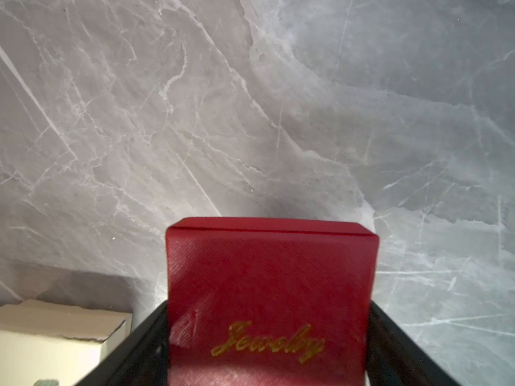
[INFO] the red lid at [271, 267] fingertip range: 2.5 cm
